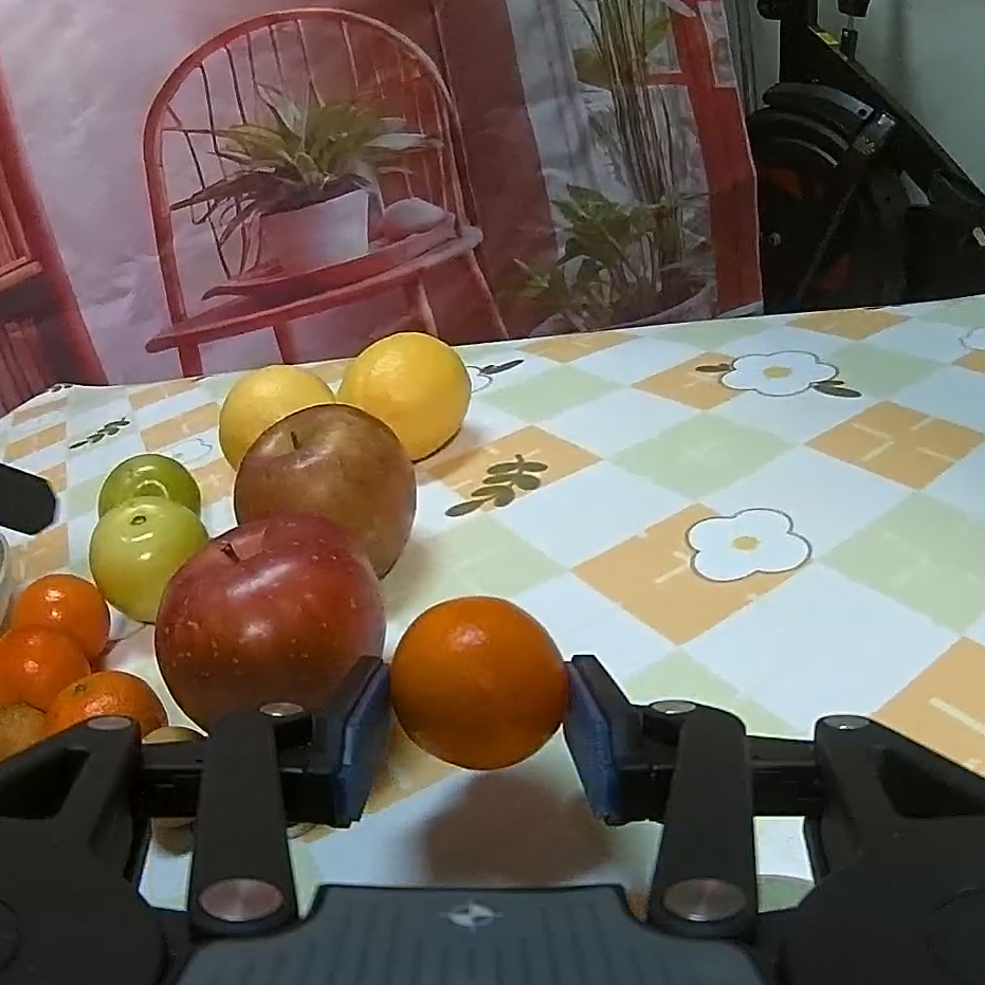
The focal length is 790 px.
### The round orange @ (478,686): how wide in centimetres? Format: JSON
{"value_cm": 3.1}

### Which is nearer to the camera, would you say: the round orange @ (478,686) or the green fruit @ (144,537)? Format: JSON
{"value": "round orange"}

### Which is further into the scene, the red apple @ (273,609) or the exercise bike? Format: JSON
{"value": "exercise bike"}

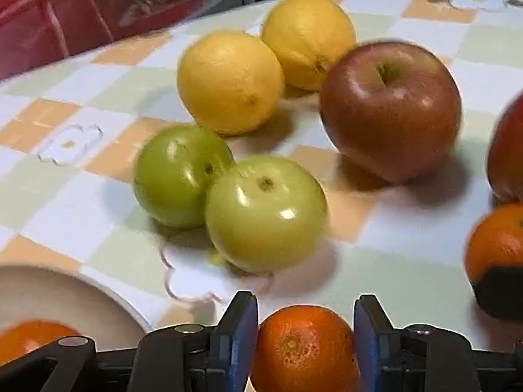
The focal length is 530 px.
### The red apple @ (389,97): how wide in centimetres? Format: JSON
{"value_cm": 6.3}

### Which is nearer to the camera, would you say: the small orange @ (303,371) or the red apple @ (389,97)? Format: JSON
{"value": "small orange"}

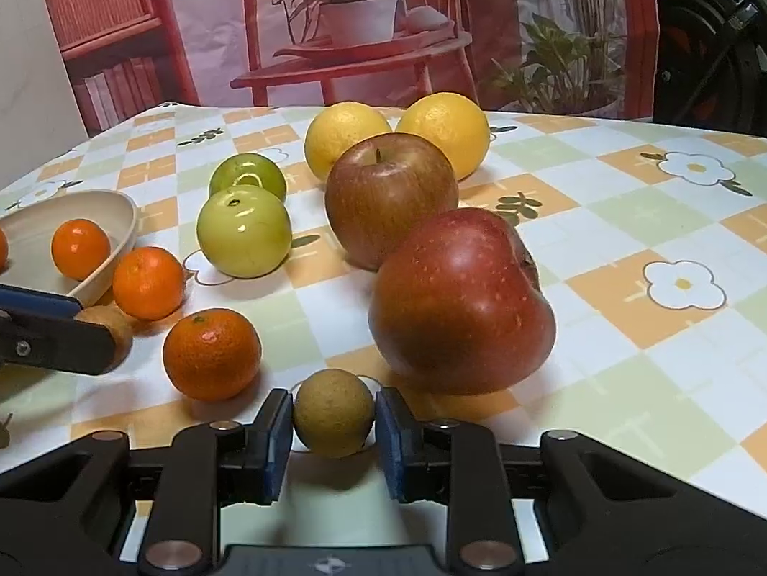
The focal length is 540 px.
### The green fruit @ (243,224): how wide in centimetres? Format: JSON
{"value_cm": 4.8}

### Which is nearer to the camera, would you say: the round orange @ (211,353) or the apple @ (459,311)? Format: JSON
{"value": "apple"}

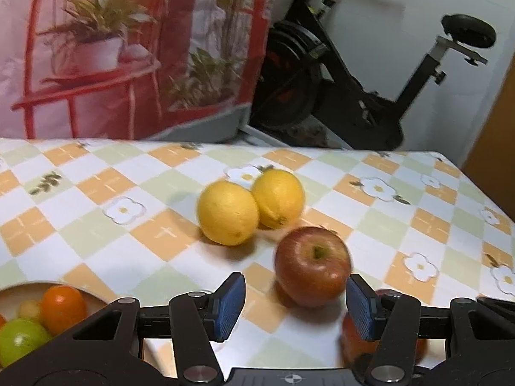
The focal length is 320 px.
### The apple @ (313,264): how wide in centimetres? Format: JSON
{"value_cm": 5.9}

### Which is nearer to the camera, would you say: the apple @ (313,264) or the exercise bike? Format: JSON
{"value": "apple"}

